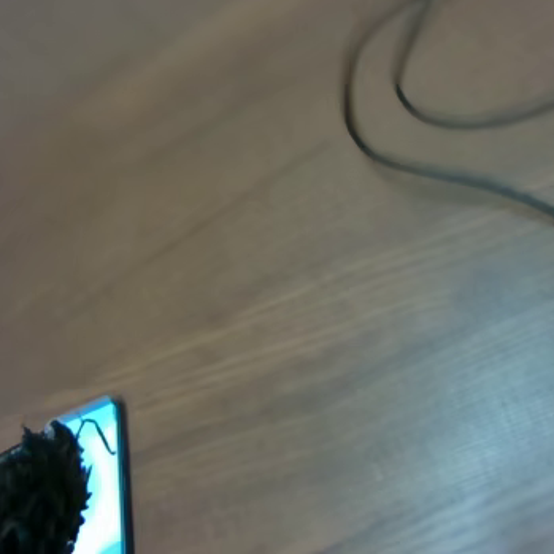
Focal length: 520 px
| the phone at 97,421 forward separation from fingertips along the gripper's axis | 0.238 meters. |
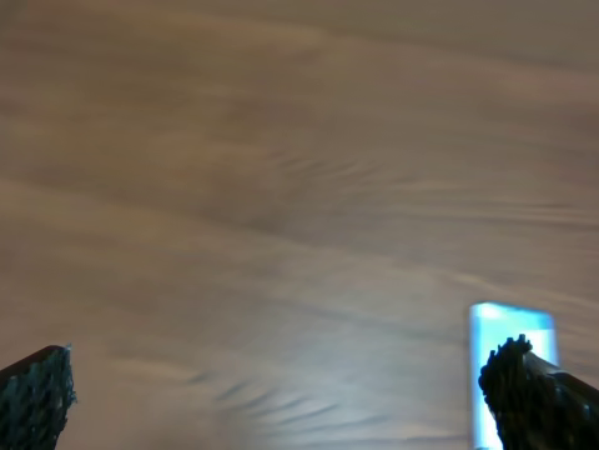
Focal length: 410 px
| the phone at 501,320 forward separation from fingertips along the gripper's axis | 0.265 meters. |
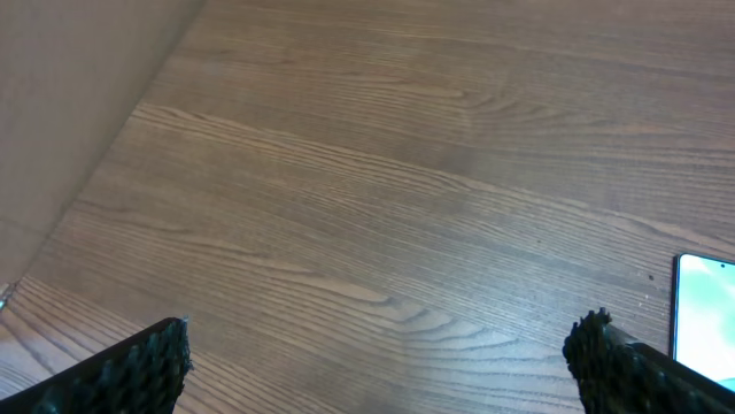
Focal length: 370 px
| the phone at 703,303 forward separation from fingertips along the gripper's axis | 0.207 meters. |
